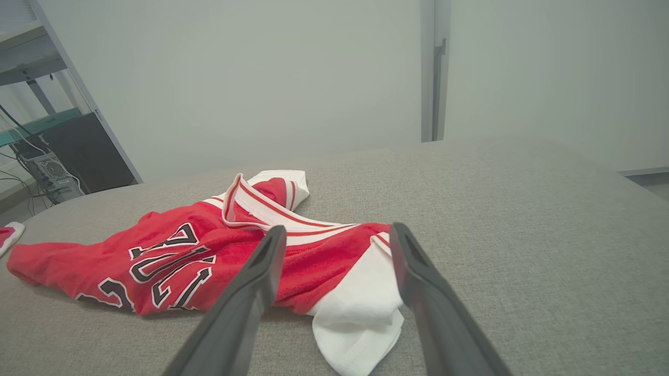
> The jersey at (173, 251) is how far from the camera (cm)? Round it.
about 22 centimeters
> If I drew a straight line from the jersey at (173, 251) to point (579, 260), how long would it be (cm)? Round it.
about 34 centimeters
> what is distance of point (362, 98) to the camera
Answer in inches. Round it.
about 28 inches
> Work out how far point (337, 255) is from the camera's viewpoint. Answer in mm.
about 186 millimeters
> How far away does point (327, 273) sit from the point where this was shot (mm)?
about 175 millimeters
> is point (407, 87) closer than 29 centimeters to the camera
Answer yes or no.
no
